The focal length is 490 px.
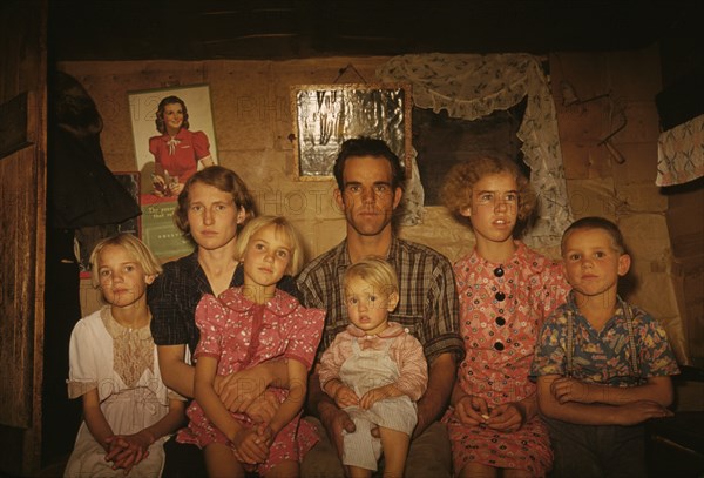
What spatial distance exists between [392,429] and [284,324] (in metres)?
0.77

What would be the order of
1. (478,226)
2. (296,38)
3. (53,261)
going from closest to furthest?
(478,226), (53,261), (296,38)

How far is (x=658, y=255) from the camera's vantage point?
4613 mm

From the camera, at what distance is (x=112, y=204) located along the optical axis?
156 inches

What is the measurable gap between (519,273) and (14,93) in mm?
3414

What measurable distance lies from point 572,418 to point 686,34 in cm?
362

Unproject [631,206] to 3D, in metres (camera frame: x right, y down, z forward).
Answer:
(2.63, -0.31, 4.64)

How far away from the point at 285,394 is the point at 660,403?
1.89 m

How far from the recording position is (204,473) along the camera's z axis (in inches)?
94.5

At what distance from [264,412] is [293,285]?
0.80m

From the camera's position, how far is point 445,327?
9.41 feet

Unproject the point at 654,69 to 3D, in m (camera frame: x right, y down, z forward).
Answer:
(2.89, -1.62, 4.73)

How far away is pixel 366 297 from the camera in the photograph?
8.50ft

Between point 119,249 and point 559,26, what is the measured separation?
3.91 m

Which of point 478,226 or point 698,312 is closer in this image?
point 478,226

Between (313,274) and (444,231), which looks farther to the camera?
(444,231)

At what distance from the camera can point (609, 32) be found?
173 inches

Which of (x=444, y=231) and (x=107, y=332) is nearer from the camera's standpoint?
(x=107, y=332)

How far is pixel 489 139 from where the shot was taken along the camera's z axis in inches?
185

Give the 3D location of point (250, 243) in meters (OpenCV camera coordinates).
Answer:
(-0.55, 0.03, 2.65)

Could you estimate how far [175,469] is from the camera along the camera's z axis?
244cm

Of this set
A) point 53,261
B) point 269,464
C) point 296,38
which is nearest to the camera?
point 269,464

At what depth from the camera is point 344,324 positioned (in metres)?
2.98
